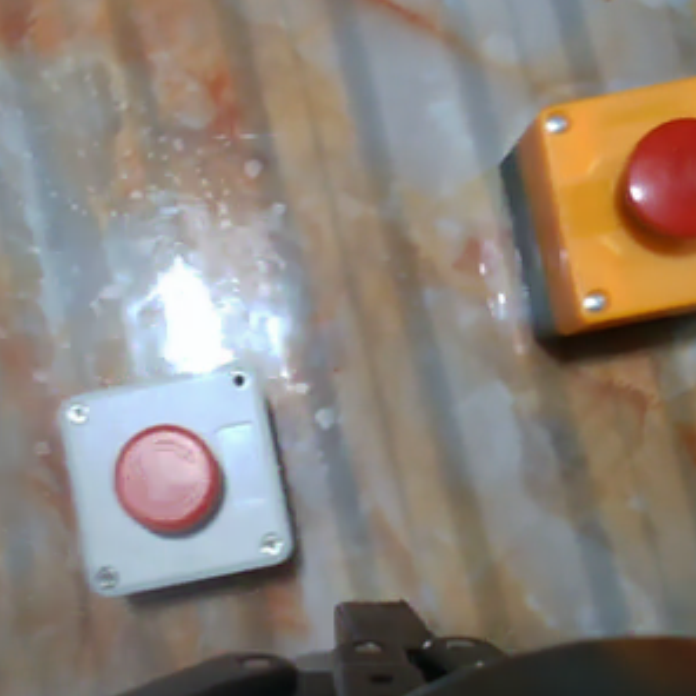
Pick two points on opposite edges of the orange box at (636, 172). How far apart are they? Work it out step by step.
Real span ≈ 7.9 cm
Endpoints: (620, 92), (665, 313)
Span in the image = √((665 − 620)² + (313 − 92)²) = 226 px
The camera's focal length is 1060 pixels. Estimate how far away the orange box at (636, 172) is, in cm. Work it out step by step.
Distance = focal length × real span ÷ span in the image = 1060 × 7.9 ÷ 226 = 37.1 cm
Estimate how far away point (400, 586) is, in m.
0.426
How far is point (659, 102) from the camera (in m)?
0.373
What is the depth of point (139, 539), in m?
0.365
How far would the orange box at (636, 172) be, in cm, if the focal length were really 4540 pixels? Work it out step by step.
Distance = focal length × real span ÷ span in the image = 4540 × 7.9 ÷ 226 = 158.7 cm
